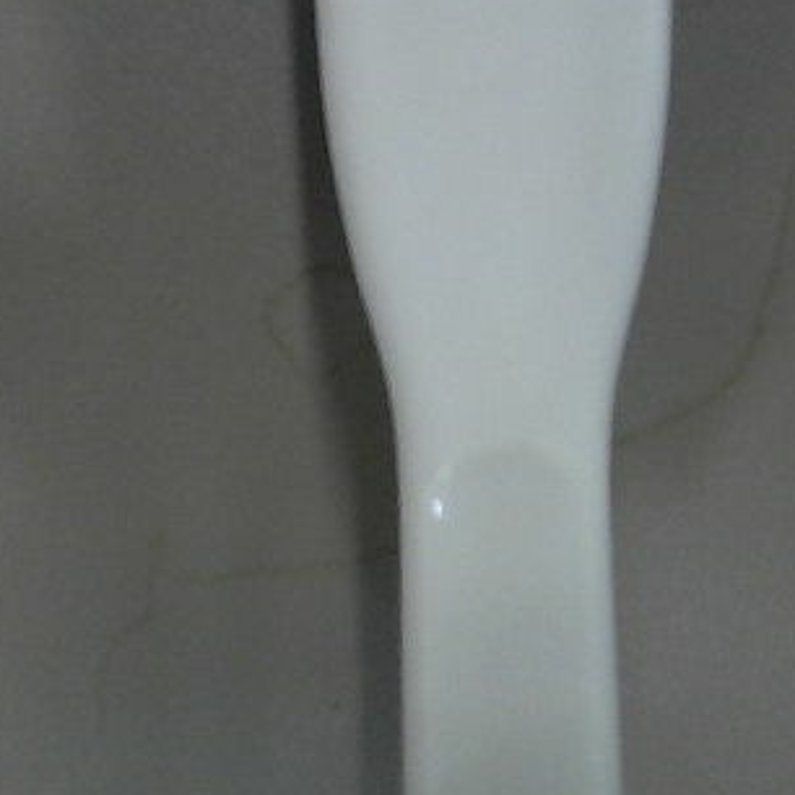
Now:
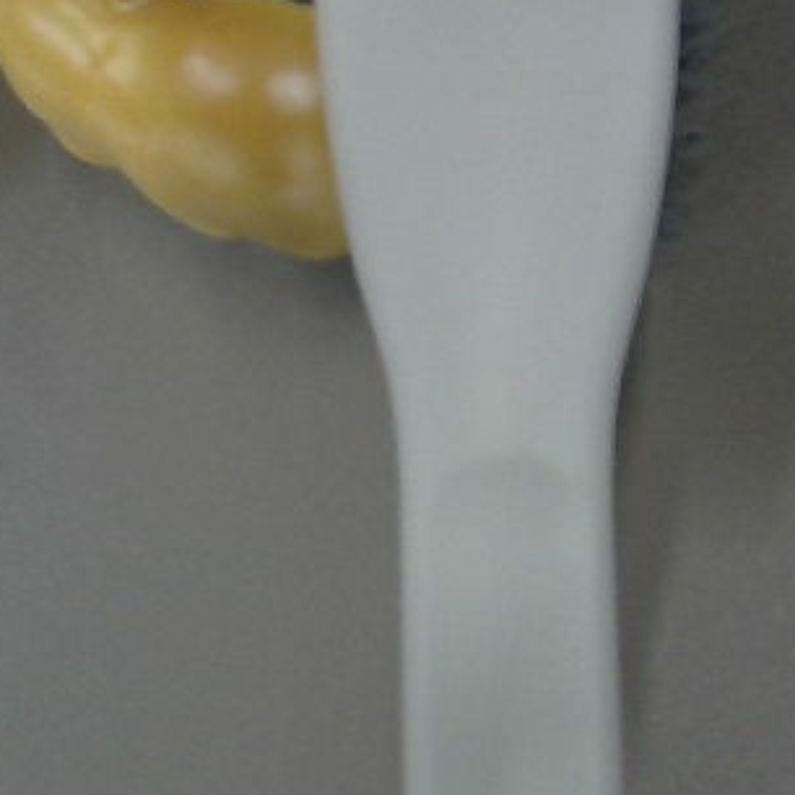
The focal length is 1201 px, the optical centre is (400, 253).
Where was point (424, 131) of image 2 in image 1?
moved
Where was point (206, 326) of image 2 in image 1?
out of view
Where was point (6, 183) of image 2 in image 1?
out of view
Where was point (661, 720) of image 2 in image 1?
out of view
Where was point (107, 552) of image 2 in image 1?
out of view
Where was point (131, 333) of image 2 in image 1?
out of view
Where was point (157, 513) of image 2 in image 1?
out of view
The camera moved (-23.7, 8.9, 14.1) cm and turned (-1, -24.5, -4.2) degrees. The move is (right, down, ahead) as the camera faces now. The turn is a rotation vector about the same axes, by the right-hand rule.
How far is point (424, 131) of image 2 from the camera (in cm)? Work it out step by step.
Match in image 1: it moved, so can't triangulate
Depth ≈ 12.1 cm
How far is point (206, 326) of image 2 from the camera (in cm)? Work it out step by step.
Match in image 1: out of view, so can't triangulate
Depth ≈ 21.1 cm
